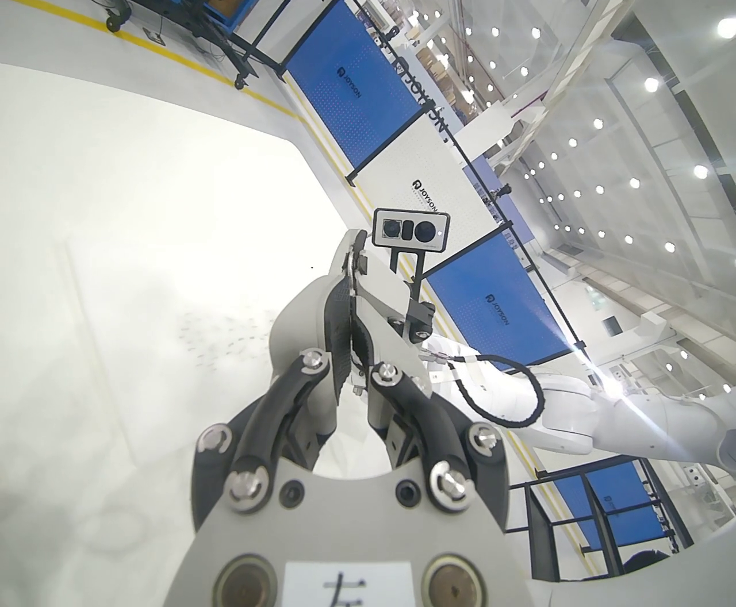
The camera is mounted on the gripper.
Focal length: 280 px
Prompt: depth from camera for pixel (461,93)
Use m. Return JSON.
Response: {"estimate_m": 5.36}

Prompt: dist pixel (502,307) to pixel (242,224), in m? Return JSON.
Response: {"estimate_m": 3.22}

Prompt: Can you tell how far pixel (502,307) is from the camera, in m? Return JSON.
Response: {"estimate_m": 3.07}

